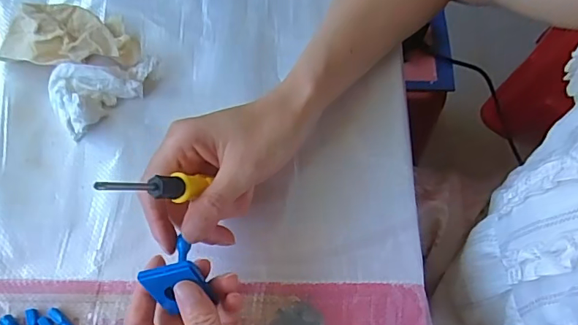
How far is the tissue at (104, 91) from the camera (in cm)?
38.2
